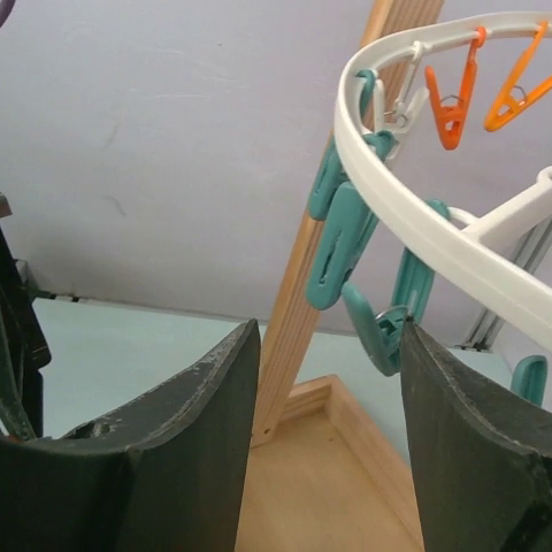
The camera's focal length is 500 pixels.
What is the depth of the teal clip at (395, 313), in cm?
17.5
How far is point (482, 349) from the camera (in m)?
0.857
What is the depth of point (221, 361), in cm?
10.7
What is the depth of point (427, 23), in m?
0.331
